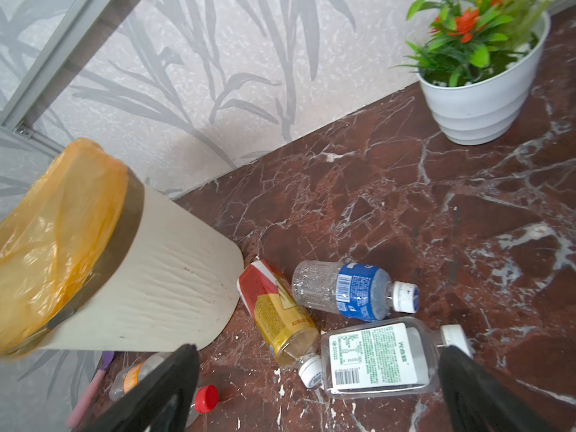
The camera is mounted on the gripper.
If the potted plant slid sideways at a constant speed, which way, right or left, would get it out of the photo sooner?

right

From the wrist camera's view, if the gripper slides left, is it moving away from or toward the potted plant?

away from

